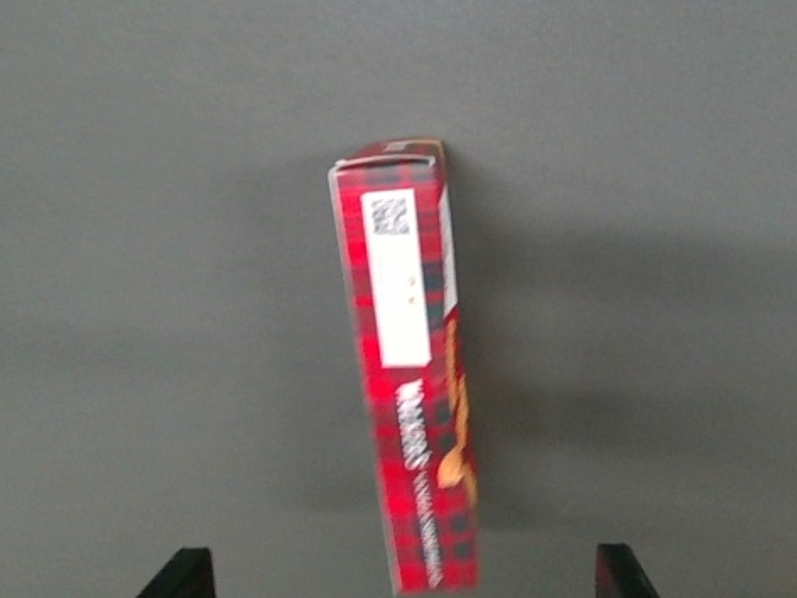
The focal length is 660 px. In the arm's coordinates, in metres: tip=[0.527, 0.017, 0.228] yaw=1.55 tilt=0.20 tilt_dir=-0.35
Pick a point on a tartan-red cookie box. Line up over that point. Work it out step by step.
Tartan-red cookie box: pixel (389, 191)
Spot straight below the gripper: (437, 359)
Gap right in the image ≈ -0.018 m
Gap up in the image ≈ 0.071 m
Image right, in the arm's axes = (cos(yaw), sin(yaw)) = (cos(1.55), sin(1.55)) = (0.021, 1.000)
Image up, in the arm's axes = (-sin(yaw), cos(yaw)) = (-1.000, 0.021)
Move = gap right × image right + gap up × image up = -0.018 × (0.021, 1.000) + 0.071 × (-1.000, 0.021) = (-0.071, -0.017) m
Target = tip + move = (0.527, 0.017) + (-0.071, -0.017) = (0.456, 0.000) m
Distance to move = √((-0.071)² + (-0.017)²) = 0.073 m
Lined up before moving (within 0.02 m)? 0.073 ≥ 0.02, so no
